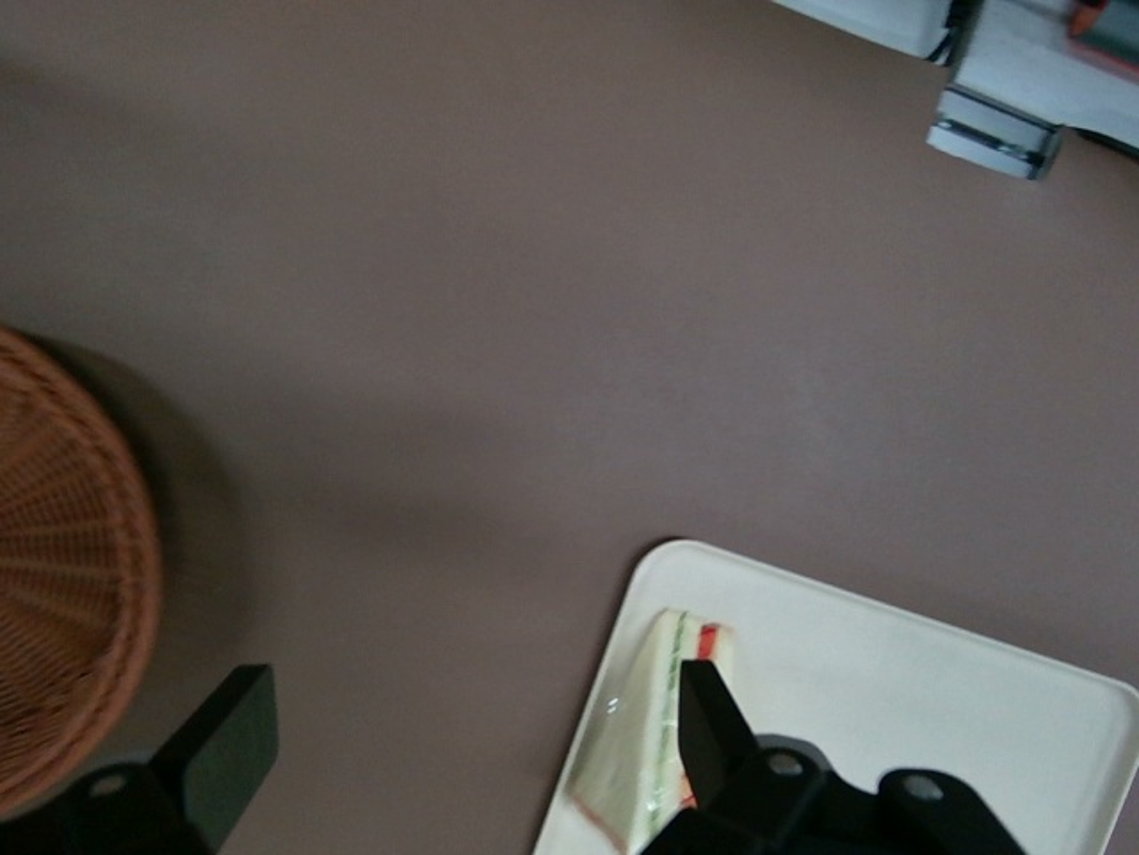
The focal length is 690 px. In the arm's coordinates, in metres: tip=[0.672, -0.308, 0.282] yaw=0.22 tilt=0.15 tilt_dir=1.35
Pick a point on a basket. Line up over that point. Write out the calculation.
Basket: at (80, 574)
Where the gripper would land: (525, 505)
Error right in the image ≈ -0.266 m
Error up in the image ≈ -0.034 m
Image right, in the arm's axes = (cos(yaw), sin(yaw)) = (cos(0.22), sin(0.22)) = (0.976, 0.218)
Image up, in the arm's axes = (-sin(yaw), cos(yaw)) = (-0.218, 0.976)
Move = error right × image right + error up × image up = -0.266 × (0.976, 0.218) + (-0.034) × (-0.218, 0.976) = (-0.252, -0.091) m
New position = tip + move = (0.672, -0.308) + (-0.252, -0.091) = (0.420, -0.399) m
Length of the move = √((-0.252)² + (-0.091)²) = 0.268 m
Lined up before moving (within 0.02 m)? 0.268 ≥ 0.02, so no
